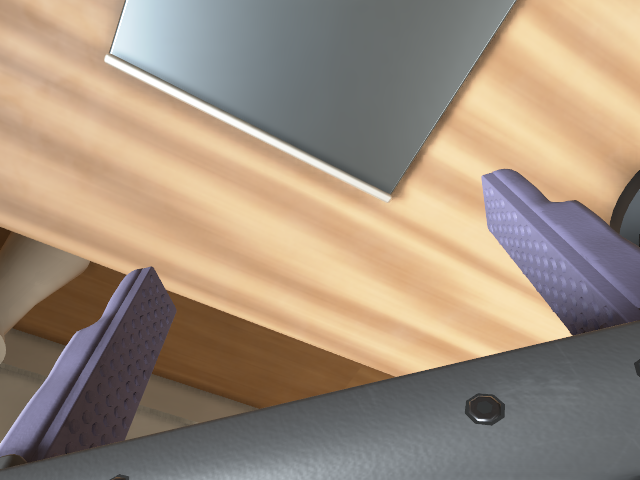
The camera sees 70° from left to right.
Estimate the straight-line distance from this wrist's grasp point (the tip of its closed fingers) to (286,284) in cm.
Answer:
28.6

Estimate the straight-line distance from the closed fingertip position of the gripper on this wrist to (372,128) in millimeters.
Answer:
226

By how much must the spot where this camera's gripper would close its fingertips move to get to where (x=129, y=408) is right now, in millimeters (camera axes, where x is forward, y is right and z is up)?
(-34, -50, -42)

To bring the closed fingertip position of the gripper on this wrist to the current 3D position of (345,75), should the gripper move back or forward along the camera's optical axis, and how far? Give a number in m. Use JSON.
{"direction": "forward", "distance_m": 0.183}

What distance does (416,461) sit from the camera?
5.3 cm

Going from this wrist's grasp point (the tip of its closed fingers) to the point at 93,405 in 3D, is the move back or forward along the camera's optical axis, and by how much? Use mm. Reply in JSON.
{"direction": "back", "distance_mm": 46}

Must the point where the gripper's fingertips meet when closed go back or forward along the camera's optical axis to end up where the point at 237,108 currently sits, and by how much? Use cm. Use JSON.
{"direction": "forward", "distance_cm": 19.1}

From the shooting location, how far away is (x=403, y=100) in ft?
1.138

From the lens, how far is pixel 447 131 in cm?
37.1

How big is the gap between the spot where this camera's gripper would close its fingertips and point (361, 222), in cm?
25.7

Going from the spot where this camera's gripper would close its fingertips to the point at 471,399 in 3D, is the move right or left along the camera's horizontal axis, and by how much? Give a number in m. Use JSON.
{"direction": "right", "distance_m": 0.020}

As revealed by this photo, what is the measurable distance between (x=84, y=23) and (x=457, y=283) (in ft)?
1.245

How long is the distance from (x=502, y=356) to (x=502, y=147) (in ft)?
1.165

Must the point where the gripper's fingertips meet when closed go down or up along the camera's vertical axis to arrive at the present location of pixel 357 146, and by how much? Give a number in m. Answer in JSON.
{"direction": "up", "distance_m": 0.077}

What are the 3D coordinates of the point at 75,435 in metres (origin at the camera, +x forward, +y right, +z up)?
(0.099, -0.053, -0.043)

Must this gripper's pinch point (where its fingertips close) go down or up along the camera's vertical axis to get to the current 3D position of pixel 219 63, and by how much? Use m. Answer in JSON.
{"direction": "up", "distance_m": 0.130}

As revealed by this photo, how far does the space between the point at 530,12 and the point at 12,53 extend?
37.8cm

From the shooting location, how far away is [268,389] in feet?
5.146

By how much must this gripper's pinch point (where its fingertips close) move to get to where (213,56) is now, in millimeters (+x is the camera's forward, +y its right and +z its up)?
(173, -76, 134)

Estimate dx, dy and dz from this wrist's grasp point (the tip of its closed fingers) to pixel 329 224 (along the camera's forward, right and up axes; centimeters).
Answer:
(25.3, 0.9, 1.6)
